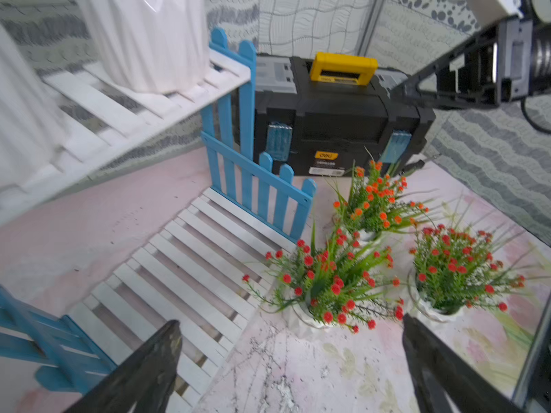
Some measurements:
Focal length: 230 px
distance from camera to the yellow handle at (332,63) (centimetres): 42.5
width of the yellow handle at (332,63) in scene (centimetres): 5.2
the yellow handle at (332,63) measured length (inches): 4.8
